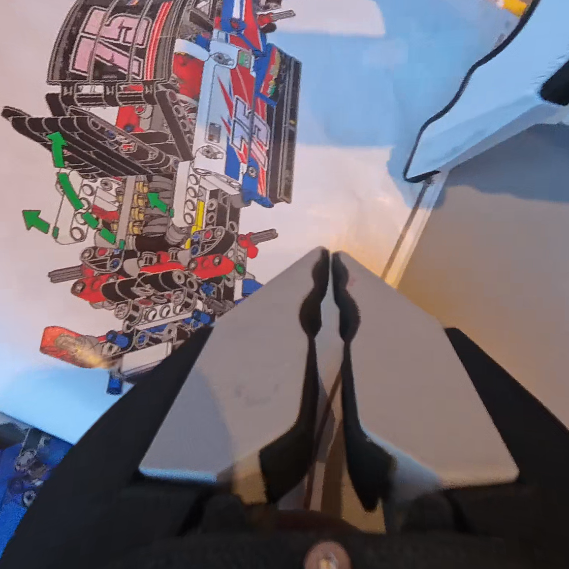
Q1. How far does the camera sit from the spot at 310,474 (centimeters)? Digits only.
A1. 15

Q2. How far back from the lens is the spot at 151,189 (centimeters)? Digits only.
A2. 15

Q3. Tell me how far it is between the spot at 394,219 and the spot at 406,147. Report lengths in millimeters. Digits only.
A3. 35

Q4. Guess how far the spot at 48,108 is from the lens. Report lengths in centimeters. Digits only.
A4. 13

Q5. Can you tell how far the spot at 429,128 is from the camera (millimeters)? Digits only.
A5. 144

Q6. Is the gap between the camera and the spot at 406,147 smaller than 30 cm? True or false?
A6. true

